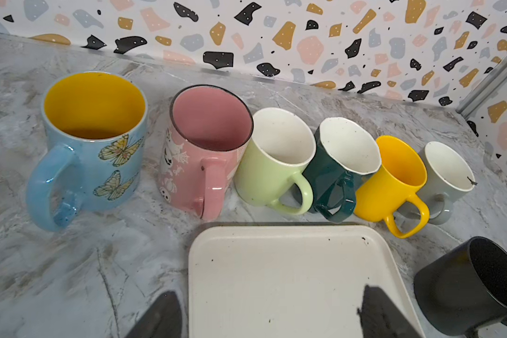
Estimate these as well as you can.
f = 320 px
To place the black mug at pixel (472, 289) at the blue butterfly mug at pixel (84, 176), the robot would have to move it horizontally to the left in the image.
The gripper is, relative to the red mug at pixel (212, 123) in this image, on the right.
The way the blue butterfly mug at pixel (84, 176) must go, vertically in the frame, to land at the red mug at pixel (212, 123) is up.
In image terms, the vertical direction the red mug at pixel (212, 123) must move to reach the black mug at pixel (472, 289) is down.
